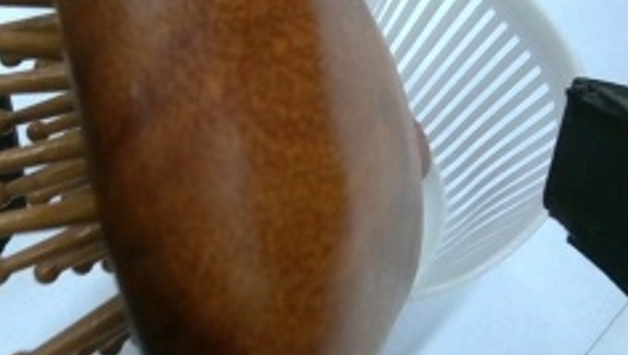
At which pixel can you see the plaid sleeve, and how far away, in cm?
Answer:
not in frame
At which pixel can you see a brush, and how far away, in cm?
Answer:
column 245, row 141, 4.0 cm
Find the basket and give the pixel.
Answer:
column 486, row 104
